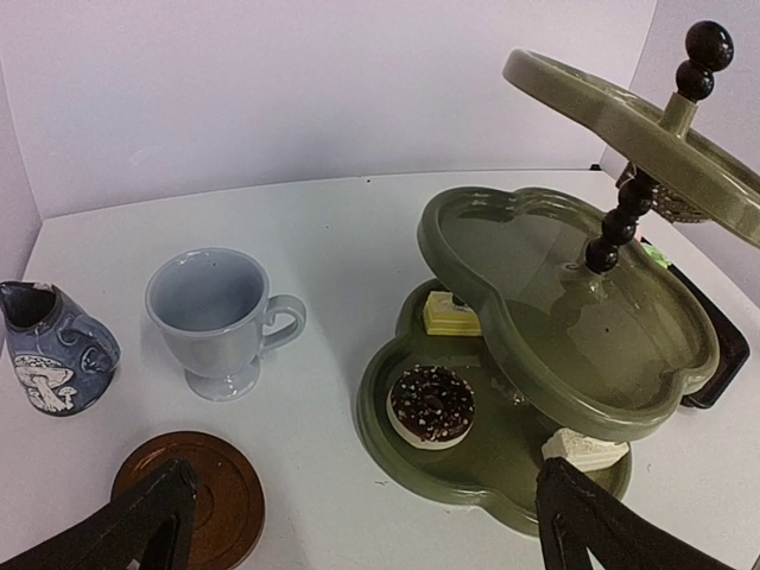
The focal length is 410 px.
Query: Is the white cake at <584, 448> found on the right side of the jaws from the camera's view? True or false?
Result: True.
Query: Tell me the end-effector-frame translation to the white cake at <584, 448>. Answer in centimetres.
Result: right: 16.9; down: 14.6; forward: 12.4
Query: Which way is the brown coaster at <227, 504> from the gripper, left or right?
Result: left
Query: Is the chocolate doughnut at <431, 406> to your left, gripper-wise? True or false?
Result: False.
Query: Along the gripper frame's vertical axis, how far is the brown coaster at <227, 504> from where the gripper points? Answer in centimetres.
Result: down: 14.8
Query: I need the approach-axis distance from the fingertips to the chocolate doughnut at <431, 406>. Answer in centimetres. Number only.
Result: 15.8
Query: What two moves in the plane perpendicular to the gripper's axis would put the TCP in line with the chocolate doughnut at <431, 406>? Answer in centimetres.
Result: right: 4.6; down: 12.1
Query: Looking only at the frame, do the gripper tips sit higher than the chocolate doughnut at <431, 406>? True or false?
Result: False.
